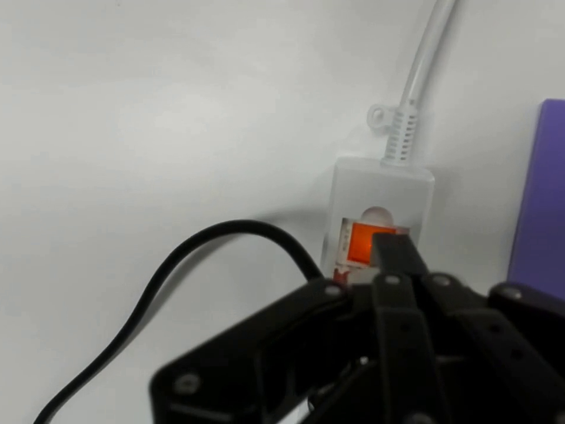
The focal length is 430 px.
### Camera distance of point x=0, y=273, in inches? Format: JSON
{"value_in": 11.6}

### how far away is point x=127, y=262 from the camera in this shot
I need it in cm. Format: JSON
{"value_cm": 27.8}

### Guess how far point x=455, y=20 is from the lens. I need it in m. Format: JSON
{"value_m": 0.217}

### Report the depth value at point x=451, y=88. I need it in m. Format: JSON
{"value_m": 0.223}

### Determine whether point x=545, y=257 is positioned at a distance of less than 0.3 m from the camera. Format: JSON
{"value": true}

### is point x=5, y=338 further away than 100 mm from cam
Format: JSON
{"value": true}

